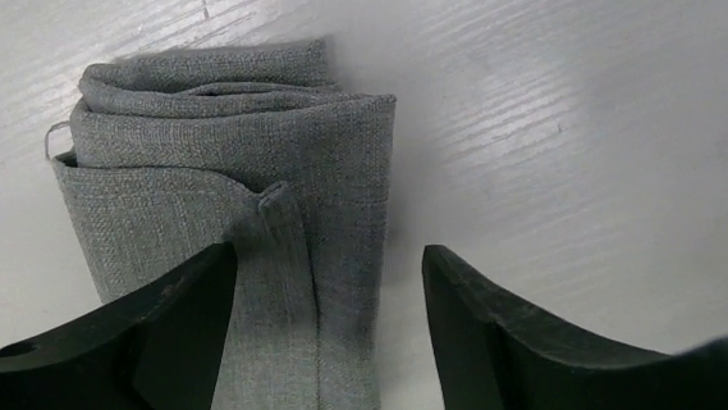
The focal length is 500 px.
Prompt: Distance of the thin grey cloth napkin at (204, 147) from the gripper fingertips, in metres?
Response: 0.047 m

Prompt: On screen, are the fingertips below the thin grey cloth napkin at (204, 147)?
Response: yes

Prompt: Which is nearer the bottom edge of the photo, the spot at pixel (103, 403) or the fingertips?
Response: the spot at pixel (103, 403)

